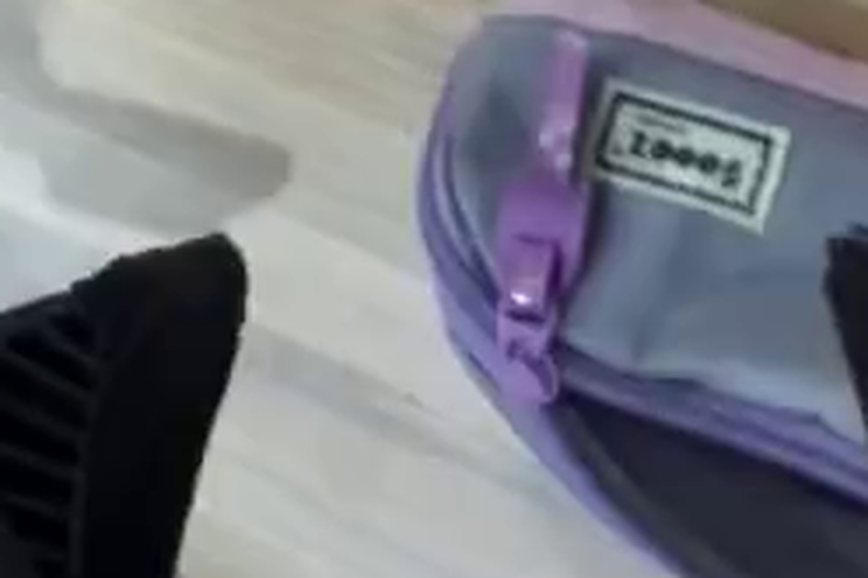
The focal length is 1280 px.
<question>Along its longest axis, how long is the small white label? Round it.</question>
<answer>approximately 4 centimeters</answer>
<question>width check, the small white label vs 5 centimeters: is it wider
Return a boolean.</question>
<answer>false</answer>
